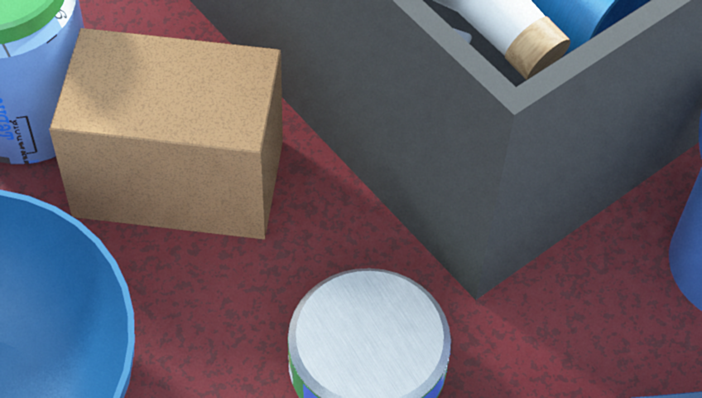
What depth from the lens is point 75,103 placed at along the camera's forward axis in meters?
0.720

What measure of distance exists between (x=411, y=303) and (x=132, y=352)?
15.1 cm

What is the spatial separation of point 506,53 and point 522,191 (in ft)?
0.235

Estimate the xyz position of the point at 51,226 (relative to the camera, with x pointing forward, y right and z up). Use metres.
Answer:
(0.712, -0.157, -0.015)

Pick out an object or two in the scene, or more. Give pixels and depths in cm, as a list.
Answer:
- can (368, 338): 70.3 cm

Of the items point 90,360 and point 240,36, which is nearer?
point 90,360

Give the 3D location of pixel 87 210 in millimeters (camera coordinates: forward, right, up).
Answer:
(772, -150, -6)

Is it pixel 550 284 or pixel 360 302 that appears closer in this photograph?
pixel 360 302

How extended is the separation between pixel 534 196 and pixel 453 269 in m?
0.078

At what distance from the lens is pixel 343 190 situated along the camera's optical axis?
2.614 feet

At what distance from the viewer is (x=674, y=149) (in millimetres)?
803

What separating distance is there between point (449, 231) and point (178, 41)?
0.182 metres

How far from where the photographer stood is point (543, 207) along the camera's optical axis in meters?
0.726

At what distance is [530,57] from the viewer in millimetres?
685

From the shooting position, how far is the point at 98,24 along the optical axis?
2.832 ft

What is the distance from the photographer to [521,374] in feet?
2.404

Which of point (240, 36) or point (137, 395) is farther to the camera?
point (240, 36)

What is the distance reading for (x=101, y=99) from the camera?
2.368ft
